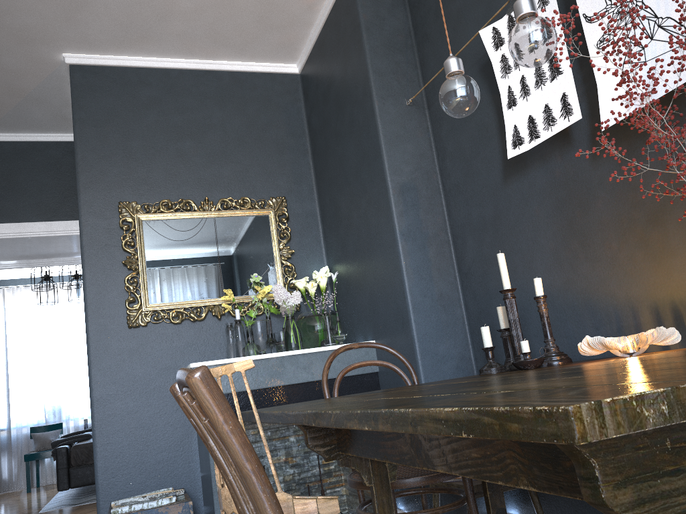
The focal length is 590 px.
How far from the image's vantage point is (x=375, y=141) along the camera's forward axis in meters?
3.08

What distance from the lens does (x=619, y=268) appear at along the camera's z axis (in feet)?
6.59

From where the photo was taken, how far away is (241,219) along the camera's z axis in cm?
382

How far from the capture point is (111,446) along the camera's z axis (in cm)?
329

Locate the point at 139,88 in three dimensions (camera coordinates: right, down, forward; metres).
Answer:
(-1.31, -1.14, 3.82)

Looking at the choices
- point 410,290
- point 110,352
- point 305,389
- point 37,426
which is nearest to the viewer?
point 410,290

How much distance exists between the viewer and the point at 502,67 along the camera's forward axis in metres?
2.37

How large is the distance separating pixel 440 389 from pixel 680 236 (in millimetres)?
1038

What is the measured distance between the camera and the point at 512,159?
8.24ft

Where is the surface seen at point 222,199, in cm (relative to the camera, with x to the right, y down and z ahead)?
(-77, -43, 379)

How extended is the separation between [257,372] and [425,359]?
87 centimetres

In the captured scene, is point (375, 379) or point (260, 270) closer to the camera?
point (375, 379)

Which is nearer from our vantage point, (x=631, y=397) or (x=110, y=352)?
(x=631, y=397)

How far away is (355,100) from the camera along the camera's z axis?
330 centimetres

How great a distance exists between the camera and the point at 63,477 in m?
5.68

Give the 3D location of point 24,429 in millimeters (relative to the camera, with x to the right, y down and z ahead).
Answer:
(-4353, 2228, 8118)

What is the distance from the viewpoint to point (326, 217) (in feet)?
12.8

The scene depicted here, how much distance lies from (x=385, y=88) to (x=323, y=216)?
3.60 ft

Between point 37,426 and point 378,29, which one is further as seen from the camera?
point 37,426

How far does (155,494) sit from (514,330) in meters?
2.07

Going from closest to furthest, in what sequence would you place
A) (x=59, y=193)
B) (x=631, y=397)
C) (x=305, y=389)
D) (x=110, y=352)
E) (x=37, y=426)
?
(x=631, y=397) < (x=305, y=389) < (x=110, y=352) < (x=59, y=193) < (x=37, y=426)

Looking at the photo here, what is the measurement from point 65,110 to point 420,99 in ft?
8.95

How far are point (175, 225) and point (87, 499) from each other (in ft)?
12.3
